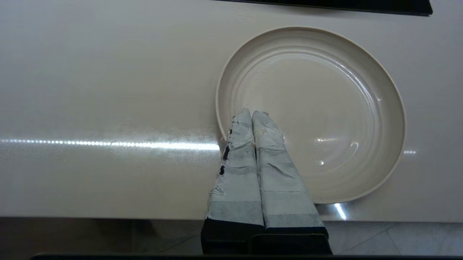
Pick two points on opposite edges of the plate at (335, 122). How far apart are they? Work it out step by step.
Physical size ≈ 20.9 cm
Edge pixels: (240, 47), (394, 169)
Size in pixels = √((394 − 240)² + (169 − 47)²) = 196 px
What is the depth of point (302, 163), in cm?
25.0
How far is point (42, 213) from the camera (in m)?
0.208
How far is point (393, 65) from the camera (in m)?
0.311
